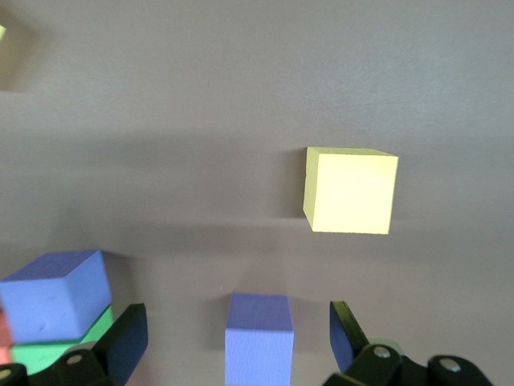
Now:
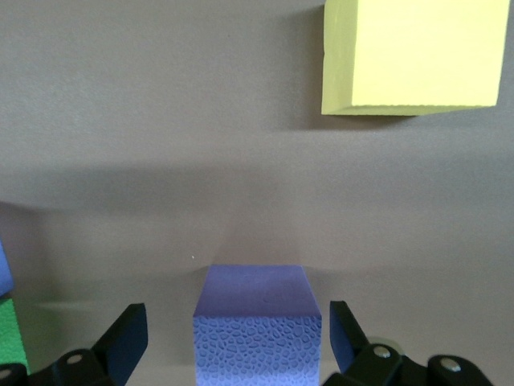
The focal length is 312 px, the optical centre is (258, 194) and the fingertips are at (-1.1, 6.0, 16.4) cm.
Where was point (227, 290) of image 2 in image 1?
[242, 314]
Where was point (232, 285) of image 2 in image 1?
[245, 308]
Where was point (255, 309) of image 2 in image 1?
[258, 329]
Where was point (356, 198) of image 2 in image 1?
[320, 256]
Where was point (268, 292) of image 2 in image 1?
[266, 314]
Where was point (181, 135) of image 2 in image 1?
[216, 215]
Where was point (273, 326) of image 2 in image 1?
[268, 341]
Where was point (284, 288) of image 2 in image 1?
[275, 312]
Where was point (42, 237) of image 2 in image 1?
[130, 272]
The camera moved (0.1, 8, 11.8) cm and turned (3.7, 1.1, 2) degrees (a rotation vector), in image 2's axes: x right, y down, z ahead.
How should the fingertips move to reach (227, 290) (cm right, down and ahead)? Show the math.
Same point in image 1: (242, 314)
Lens distortion: small
Without the rotation = (242, 314) rotated by (-3.7, -1.1, -2) degrees = (240, 339)
Disparity in y = 339 - 290 = 49 px
Pixels from centre = 339 - 194 = 145 px
Depth = (focal length * move down - pixels from centre * move ahead) / disparity = (312 * 8 - 145 * 11.8) / 49 = (2496 - 1711) / 49 = 785 / 49 = 16.0 cm
Right of the camera = (x - centre x) * depth / focal length = (227 - 258) * 16.0 / 312 = -1.6 cm
Down from the camera = (y - centre y) * depth / focal length = (290 - 194) * 16.0 / 312 = 4.9 cm
Offset = (right, down, depth) - fingertips = (-1.6, 4.9, 16.0) - (-1.1, 6.0, 16.4) = (-0.5, -1.1, -0.4) cm
Would closing now pinch that exact spot? maybe
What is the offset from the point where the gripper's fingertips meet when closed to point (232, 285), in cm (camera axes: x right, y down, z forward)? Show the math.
Same point in image 1: (245, 308)
Lens distortion: small
Without the rotation = (245, 308) rotated by (-3.7, -1.1, -2) degrees = (243, 332)
Disparity in y = 332 - 285 = 47 px
Pixels from centre = 332 - 194 = 138 px
Depth = (focal length * move down - pixels from centre * move ahead) / disparity = (312 * 8 - 138 * 11.8) / 47 = (2496 - 1628.4) / 47 = 867.6 / 47 = 18.5 cm
Right of the camera = (x - centre x) * depth / focal length = (232 - 258) * 18.5 / 312 = -1.5 cm
Down from the camera = (y - centre y) * depth / focal length = (285 - 194) * 18.5 / 312 = 5.4 cm
Offset = (right, down, depth) - fingertips = (-1.5, 5.4, 18.5) - (-1.1, 6.0, 16.4) = (-0.4, -0.6, 2.1) cm
Would closing now pinch that exact spot? no
